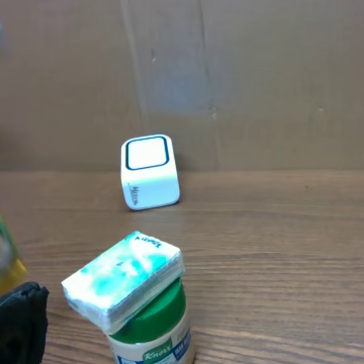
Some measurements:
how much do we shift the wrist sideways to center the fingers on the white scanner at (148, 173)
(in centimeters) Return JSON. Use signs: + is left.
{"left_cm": 11.7}

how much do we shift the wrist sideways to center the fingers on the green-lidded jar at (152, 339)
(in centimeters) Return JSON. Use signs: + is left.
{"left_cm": 4.8}

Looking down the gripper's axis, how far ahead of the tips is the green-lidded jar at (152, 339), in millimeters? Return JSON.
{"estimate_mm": 93}

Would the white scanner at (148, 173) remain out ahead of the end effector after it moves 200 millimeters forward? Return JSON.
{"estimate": true}

